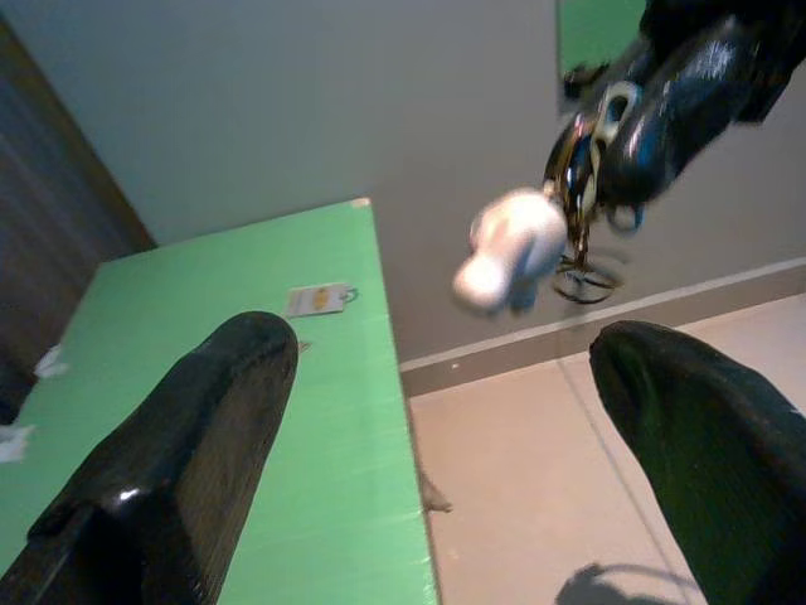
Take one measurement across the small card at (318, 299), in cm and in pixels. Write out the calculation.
Real size ≈ 7.7 cm
Endpoints: (288, 303), (349, 296)
Apparent size = sqrt((349 - 288)^2 + (303 - 296)^2) = 61 px
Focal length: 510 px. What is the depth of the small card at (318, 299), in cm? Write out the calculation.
Distance = focal length * real size / apparent size = 510 * 7.7 / 61 = 64.4 cm
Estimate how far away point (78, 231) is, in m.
0.84
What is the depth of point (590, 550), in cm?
80.6
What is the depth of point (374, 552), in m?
0.40
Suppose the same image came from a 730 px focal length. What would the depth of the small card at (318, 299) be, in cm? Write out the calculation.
Distance = focal length * real size / apparent size = 730 * 7.7 / 61 = 92.1 cm
